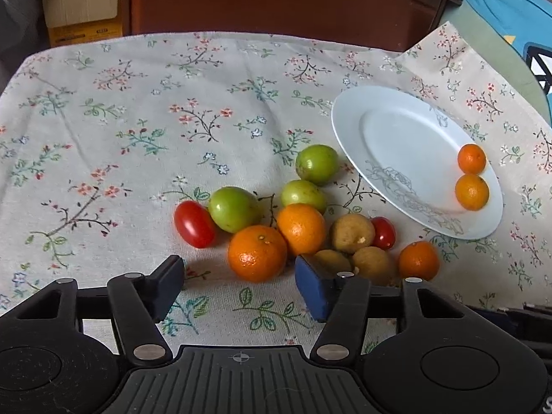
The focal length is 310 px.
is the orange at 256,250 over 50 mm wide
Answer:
No
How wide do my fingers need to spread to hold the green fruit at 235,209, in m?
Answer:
Roughly 0.028 m
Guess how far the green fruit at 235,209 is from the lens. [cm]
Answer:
Roughly 17.3 cm
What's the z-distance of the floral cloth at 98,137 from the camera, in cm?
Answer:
Roughly 22.7 cm
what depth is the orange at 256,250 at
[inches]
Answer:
Roughly 6.3 in
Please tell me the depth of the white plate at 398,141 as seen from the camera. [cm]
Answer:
Roughly 28.2 cm
